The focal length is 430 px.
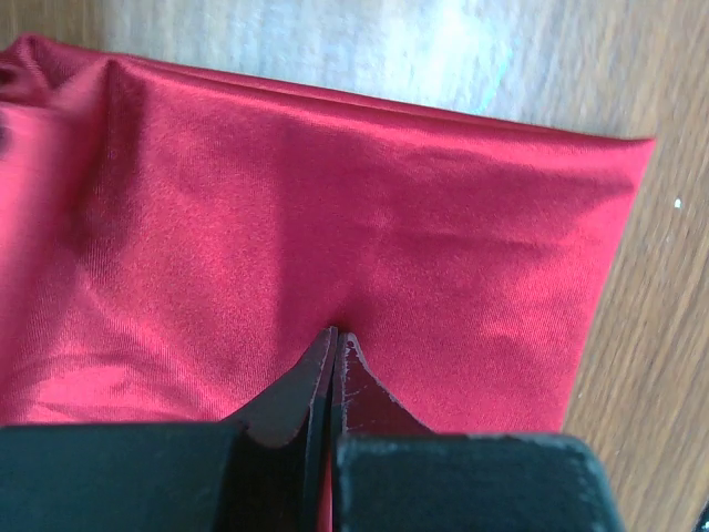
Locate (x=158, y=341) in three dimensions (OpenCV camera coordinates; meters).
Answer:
(-0.068, 0.024, 0.145)

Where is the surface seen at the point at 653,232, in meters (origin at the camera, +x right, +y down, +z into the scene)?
(0.105, -0.013, 0.154)

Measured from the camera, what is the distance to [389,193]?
0.450 ft

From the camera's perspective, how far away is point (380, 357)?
15.2 centimetres

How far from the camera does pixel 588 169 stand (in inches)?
5.48

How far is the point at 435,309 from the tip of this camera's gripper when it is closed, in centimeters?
3.5

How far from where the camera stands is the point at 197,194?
133mm

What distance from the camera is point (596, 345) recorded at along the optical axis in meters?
0.165

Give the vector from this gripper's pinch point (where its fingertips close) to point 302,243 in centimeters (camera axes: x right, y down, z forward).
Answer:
(-1.1, -3.3, -0.8)

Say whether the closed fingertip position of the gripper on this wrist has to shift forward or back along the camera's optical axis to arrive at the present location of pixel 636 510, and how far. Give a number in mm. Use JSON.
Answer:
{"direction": "forward", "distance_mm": 42}

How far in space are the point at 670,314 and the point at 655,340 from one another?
0.039 ft

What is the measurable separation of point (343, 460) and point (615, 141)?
0.488 ft

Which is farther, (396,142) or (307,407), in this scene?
(396,142)

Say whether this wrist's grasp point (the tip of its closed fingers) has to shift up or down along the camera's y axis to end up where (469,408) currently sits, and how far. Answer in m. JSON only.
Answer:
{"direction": "down", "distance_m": 0.027}

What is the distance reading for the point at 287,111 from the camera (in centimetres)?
12.8

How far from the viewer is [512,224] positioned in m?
0.143

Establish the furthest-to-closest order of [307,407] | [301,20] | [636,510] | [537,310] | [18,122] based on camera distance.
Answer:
[636,510] > [537,310] > [301,20] > [18,122] > [307,407]

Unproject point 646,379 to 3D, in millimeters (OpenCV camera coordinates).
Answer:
(114, 44, 172)

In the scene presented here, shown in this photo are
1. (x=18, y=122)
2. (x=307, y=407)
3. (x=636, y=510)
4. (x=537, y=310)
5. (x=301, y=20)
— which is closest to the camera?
(x=307, y=407)

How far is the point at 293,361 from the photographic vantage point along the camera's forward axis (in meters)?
0.152

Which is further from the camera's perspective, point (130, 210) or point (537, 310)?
point (537, 310)

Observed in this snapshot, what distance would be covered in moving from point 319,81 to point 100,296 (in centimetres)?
9.7

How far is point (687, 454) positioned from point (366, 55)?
0.208 meters

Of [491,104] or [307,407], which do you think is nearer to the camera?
[307,407]

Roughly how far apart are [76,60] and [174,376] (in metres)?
0.101

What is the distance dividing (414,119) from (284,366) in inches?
3.68

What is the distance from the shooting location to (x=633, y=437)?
179 mm
